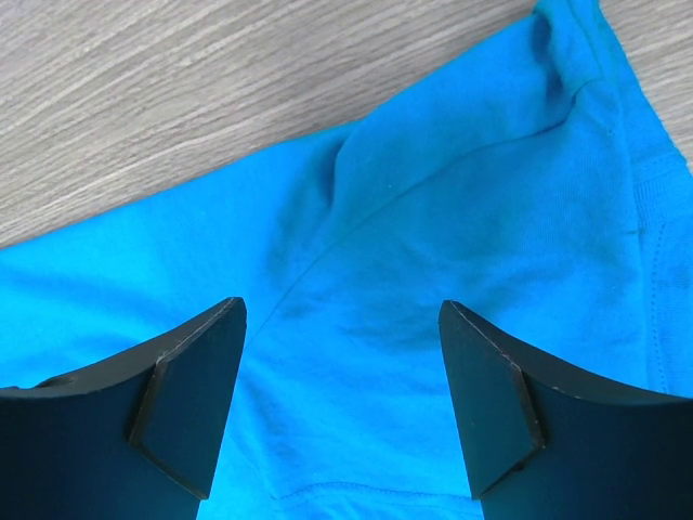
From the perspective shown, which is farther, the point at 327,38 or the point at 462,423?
the point at 327,38

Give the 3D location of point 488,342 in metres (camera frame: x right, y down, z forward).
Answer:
(0.034, 0.020, 0.101)

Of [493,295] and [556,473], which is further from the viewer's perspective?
[493,295]

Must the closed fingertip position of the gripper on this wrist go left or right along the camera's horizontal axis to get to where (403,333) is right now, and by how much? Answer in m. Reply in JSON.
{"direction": "right", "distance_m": 0.026}

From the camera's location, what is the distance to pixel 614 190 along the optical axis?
14.0 cm

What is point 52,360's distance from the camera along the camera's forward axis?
0.781ft

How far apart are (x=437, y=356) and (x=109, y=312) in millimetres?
168

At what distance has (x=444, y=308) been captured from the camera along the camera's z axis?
0.148m

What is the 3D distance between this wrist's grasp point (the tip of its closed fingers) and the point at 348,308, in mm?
34

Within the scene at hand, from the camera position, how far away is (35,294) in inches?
9.15

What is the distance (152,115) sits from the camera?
191 mm

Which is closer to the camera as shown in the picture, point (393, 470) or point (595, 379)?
point (595, 379)

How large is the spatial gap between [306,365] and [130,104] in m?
0.145

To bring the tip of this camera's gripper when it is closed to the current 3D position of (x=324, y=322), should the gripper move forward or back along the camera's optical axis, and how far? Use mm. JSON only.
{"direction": "forward", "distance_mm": 38}

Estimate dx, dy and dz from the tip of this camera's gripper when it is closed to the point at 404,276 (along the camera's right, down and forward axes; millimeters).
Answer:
(26, -11, 23)

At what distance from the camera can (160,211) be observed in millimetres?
199

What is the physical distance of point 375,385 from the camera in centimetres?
18.8

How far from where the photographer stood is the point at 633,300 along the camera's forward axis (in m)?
0.146

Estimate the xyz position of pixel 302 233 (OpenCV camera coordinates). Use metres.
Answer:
(-0.020, -0.011, 0.182)

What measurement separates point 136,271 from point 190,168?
0.199 feet

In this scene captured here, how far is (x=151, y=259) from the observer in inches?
8.11

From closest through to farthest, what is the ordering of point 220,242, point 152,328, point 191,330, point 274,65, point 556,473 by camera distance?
point 556,473 < point 191,330 < point 274,65 < point 220,242 < point 152,328

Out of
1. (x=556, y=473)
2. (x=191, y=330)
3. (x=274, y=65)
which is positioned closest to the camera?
(x=556, y=473)

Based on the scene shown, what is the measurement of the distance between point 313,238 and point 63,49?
14.9 cm

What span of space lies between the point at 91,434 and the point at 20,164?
218 mm

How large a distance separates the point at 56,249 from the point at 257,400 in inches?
5.24

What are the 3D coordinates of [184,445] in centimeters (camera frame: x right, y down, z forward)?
(-3.7, 4.3, 9.6)
